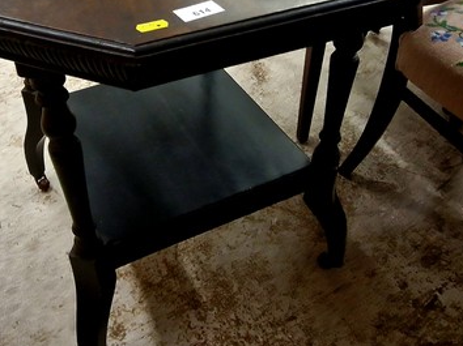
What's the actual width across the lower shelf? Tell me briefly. About 0.44 m across.
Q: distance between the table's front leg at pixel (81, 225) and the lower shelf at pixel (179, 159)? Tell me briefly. They're about 0.31 m apart.
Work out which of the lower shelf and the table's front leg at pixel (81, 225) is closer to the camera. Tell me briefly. The table's front leg, it seems.
